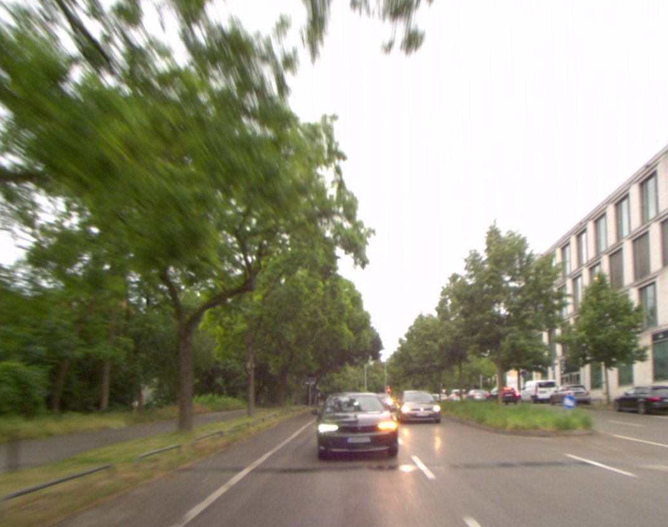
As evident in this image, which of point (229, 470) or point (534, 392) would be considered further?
point (534, 392)

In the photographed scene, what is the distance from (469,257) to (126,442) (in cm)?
1602

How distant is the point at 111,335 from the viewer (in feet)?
81.9

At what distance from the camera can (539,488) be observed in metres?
8.47

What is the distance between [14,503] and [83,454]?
282 inches

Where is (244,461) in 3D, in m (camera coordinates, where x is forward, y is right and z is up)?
(12.77, -2.07, -4.53)

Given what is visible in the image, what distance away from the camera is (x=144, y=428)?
22.0 m

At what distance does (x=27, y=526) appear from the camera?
6.05 metres

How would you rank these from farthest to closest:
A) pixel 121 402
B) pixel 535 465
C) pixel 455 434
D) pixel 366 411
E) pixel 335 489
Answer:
pixel 121 402
pixel 455 434
pixel 366 411
pixel 535 465
pixel 335 489

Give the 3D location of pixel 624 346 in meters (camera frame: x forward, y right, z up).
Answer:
(31.86, 16.39, -4.68)

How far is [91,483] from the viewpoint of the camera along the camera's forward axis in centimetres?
848

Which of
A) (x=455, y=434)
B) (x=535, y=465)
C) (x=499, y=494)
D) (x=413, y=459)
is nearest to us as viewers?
(x=499, y=494)

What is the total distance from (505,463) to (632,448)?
424 centimetres

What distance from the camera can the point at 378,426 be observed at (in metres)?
13.1

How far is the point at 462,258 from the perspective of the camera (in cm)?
2563

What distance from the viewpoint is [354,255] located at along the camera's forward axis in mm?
15132

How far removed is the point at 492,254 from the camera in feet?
77.6

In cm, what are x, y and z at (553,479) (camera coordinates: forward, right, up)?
(917, 374, -363)

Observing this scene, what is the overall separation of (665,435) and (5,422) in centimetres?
1974

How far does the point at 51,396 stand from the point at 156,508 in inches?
673

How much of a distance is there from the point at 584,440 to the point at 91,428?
15.8 meters

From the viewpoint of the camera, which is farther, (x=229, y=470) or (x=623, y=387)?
(x=623, y=387)

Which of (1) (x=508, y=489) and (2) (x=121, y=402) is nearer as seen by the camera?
(1) (x=508, y=489)
